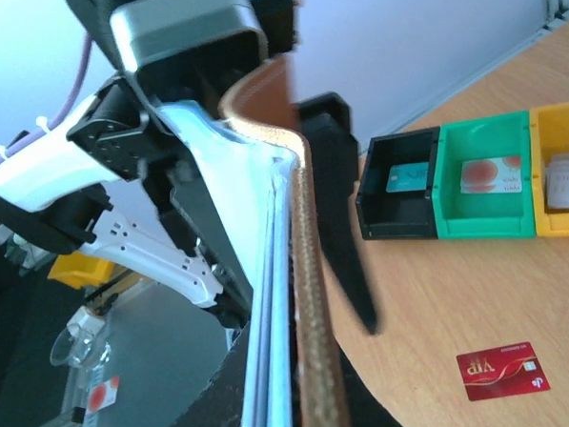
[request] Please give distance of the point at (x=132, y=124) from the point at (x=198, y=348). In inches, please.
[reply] Somewhere around 22 in.
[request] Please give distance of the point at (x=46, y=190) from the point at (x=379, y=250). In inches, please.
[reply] Somewhere around 19 in.
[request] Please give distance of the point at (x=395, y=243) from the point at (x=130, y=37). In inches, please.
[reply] Somewhere around 22 in.
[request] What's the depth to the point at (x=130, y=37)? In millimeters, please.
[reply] Close to 109 mm.
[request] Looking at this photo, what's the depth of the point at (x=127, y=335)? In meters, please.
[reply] Depth: 0.86 m.
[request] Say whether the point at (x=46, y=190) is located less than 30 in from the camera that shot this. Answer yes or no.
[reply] yes
